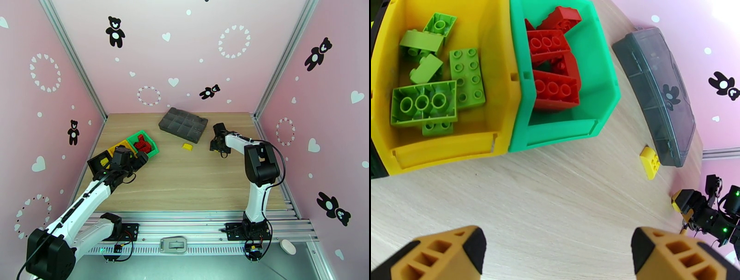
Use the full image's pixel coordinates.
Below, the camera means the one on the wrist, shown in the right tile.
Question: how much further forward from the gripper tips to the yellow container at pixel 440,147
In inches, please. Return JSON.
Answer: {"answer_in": 2.3}

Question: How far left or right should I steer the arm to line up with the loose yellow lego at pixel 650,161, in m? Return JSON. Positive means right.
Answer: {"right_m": 0.178}

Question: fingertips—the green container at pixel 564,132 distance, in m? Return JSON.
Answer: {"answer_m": 0.131}

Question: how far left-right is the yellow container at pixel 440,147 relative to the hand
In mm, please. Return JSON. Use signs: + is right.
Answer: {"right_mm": -95}

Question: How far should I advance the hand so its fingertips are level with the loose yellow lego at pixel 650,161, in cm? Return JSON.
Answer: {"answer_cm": 22.8}

